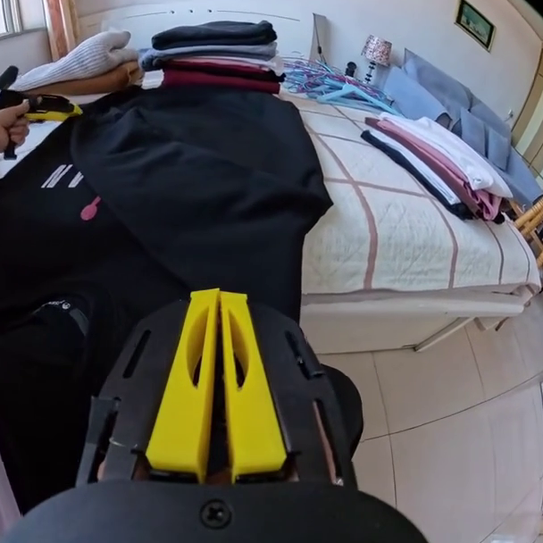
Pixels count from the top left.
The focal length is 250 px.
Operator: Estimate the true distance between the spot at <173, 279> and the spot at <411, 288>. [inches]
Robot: 12.7 inches
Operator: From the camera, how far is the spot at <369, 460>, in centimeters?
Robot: 57.8 centimeters
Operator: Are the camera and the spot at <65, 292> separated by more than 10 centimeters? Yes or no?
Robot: yes
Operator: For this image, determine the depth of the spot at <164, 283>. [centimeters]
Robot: 21.1 centimeters
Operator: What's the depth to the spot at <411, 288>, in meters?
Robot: 0.347 meters
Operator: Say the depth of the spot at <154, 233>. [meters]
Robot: 0.235 meters
